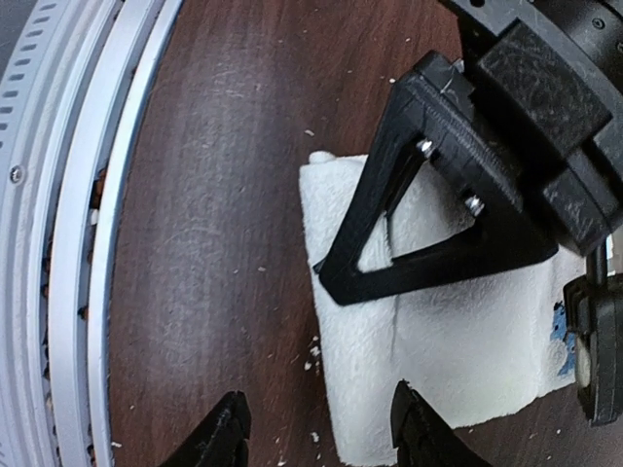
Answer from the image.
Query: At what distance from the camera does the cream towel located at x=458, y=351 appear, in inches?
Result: 5.2 in
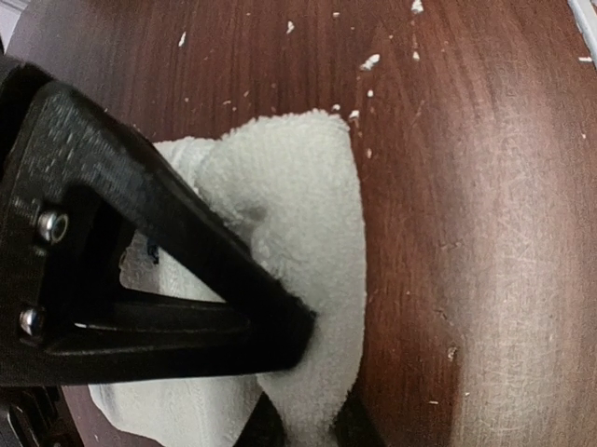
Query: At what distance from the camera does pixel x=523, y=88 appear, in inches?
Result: 3.2 in
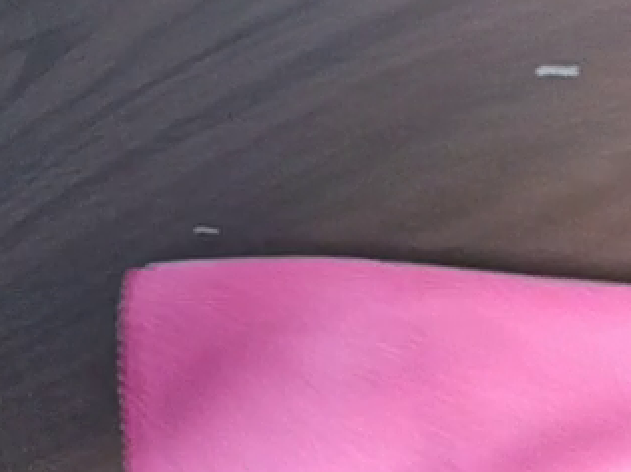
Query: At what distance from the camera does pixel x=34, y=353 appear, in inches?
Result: 7.6 in
